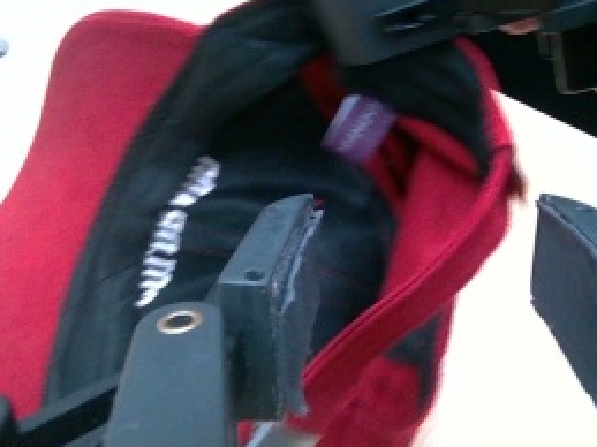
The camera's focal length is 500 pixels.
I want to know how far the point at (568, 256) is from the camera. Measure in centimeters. 8.1cm
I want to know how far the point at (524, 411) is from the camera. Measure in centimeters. 22.3cm
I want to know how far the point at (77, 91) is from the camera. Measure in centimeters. 23.3cm
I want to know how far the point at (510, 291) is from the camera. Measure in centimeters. 26.5cm
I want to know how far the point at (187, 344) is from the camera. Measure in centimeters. 6.4cm
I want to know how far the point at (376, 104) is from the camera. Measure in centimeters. 14.4cm
